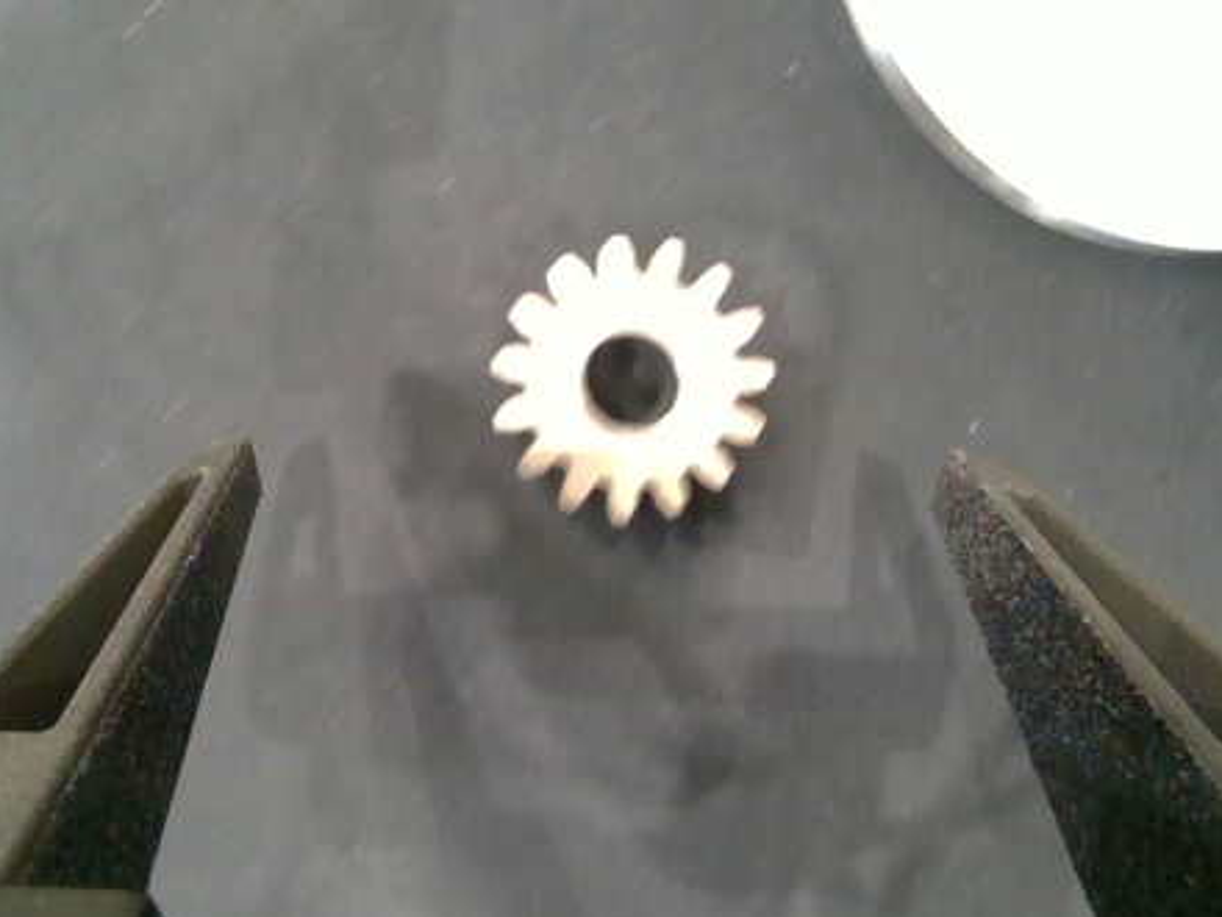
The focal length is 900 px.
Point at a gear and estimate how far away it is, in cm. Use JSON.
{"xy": [637, 429], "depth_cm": 13.9}
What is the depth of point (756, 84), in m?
0.15
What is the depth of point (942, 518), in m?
0.13
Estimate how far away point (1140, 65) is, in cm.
14.9
